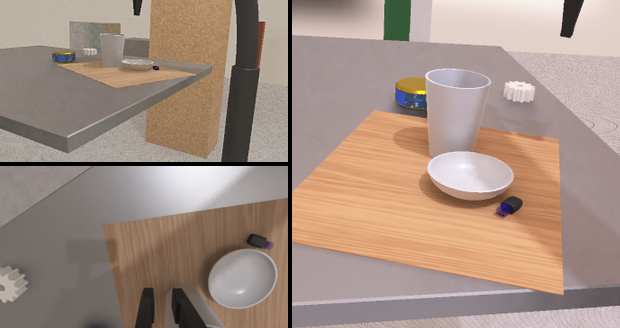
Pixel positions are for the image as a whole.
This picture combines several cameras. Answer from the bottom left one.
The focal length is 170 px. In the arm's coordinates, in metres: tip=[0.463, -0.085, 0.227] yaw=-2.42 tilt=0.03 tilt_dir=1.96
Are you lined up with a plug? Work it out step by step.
Plug: pixel (259, 241)
Going straight down, the gripper lands at: (154, 233)
Offset right in the picture ≈ 0.160 m
Offset up in the picture ≈ -0.009 m
Picture right, in the arm's axes = (cos(yaw), sin(yaw)) = (cos(-2.42), sin(-2.42)) = (-0.751, -0.661)
Picture up, in the arm's axes = (-sin(yaw), cos(yaw)) = (0.661, -0.751)
Move = offset right × picture right + offset up × picture up = 0.160 × (-0.751, -0.661) + (-0.009) × (0.661, -0.751) = (-0.126, -0.099) m
New position = tip + move = (0.463, -0.085) + (-0.126, -0.099) = (0.337, -0.184) m
Length of the move = √((-0.126)² + (-0.099)²) = 0.160 m
Lined up (within 0.02 m)? 0.160 ≥ 0.02, so no
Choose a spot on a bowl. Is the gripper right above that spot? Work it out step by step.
Bowl: pixel (242, 278)
Going straight down, the gripper lands at: (154, 233)
Offset right in the picture ≈ 0.152 m
Offset up in the picture ≈ -0.076 m
Picture right, in the arm's axes = (cos(yaw), sin(yaw)) = (cos(-2.42), sin(-2.42)) = (-0.751, -0.661)
Picture up, in the arm's axes = (-sin(yaw), cos(yaw)) = (0.661, -0.751)
Move = offset right × picture right + offset up × picture up = 0.152 × (-0.751, -0.661) + (-0.076) × (0.661, -0.751) = (-0.164, -0.043) m
New position = tip + move = (0.463, -0.085) + (-0.164, -0.043) = (0.299, -0.128) m
Length of the move = √((-0.164)² + (-0.043)²) = 0.170 m
Lined up (within 0.02 m)? 0.170 ≥ 0.02, so no
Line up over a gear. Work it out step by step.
Gear: pixel (11, 284)
Going straight down, the gripper lands at: (154, 233)
Offset right in the picture ≈ -0.237 m
Offset up in the picture ≈ -0.087 m
Picture right, in the arm's axes = (cos(yaw), sin(yaw)) = (cos(-2.42), sin(-2.42)) = (-0.751, -0.661)
Picture up, in the arm's axes = (-sin(yaw), cos(yaw)) = (0.661, -0.751)
Move = offset right × picture right + offset up × picture up = -0.237 × (-0.751, -0.661) + (-0.087) × (0.661, -0.751) = (0.120, 0.222) m
New position = tip + move = (0.463, -0.085) + (0.120, 0.222) = (0.583, 0.137) m
Length of the move = √(0.120² + 0.222²) = 0.252 m
Lined up already (within 0.02 m)? 0.252 ≥ 0.02, so no
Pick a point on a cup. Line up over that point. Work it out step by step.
Cup: pixel (197, 304)
Going straight down, the gripper lands at: (154, 233)
Offset right in the picture ≈ 0.059 m
Offset up in the picture ≈ -0.084 m
Picture right, in the arm's axes = (cos(yaw), sin(yaw)) = (cos(-2.42), sin(-2.42)) = (-0.751, -0.661)
Picture up, in the arm's axes = (-sin(yaw), cos(yaw)) = (0.661, -0.751)
Move = offset right × picture right + offset up × picture up = 0.059 × (-0.751, -0.661) + (-0.084) × (0.661, -0.751) = (-0.100, 0.024) m
New position = tip + move = (0.463, -0.085) + (-0.100, 0.024) = (0.363, -0.061) m
Length of the move = √((-0.100)² + 0.024²) = 0.103 m
Lined up already (within 0.02 m)? 0.103 ≥ 0.02, so no
